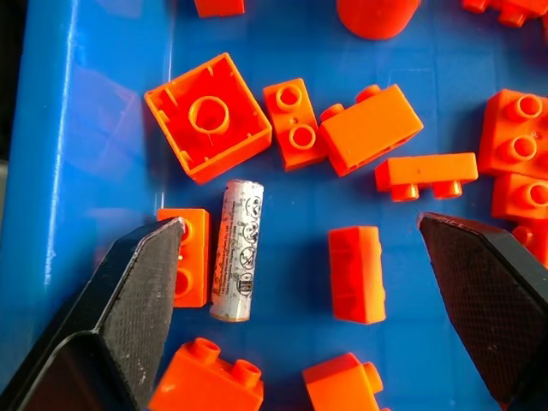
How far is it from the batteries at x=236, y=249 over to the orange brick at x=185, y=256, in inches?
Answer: 0.7 inches
